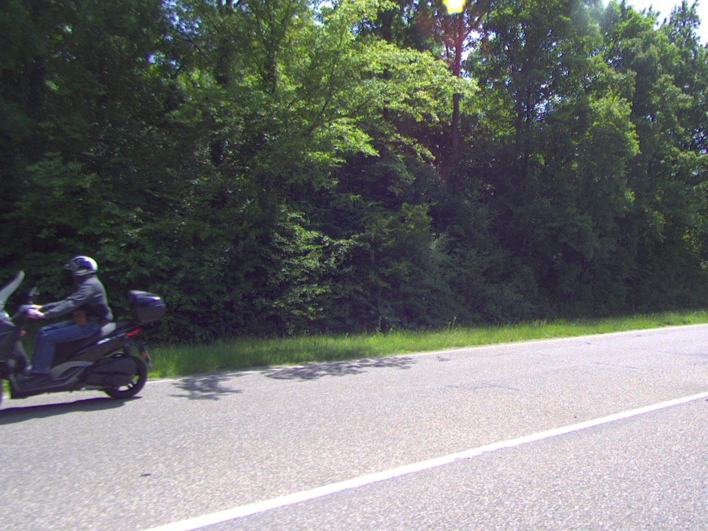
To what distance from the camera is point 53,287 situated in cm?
1065

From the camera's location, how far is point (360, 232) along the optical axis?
14623 mm

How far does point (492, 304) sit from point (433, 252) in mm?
2849

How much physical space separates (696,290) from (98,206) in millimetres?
27545

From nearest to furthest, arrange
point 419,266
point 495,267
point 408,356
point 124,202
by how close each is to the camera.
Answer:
point 408,356, point 124,202, point 419,266, point 495,267

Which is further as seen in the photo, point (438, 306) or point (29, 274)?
point (438, 306)

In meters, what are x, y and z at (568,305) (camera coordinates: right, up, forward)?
(8.66, -1.56, 19.82)

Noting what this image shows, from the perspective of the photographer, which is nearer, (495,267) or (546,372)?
(546,372)

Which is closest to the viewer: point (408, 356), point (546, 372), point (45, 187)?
point (546, 372)

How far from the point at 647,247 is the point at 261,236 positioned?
1968cm

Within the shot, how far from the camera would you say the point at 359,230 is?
16994 mm

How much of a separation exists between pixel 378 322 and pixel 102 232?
735 cm

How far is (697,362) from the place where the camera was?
27.1 feet

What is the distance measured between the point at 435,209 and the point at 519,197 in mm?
3935

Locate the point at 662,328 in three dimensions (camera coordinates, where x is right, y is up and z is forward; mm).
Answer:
(8811, -1723, 13837)

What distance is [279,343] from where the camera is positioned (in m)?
10.1

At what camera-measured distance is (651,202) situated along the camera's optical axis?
871 inches

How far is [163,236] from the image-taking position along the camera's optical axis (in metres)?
12.9

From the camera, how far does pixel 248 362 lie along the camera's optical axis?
8.67 metres

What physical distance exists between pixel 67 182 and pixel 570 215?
51.1ft

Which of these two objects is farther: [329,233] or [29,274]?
[329,233]

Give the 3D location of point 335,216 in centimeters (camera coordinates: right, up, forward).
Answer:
(-65, 169, 1853)

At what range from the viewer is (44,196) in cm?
1088
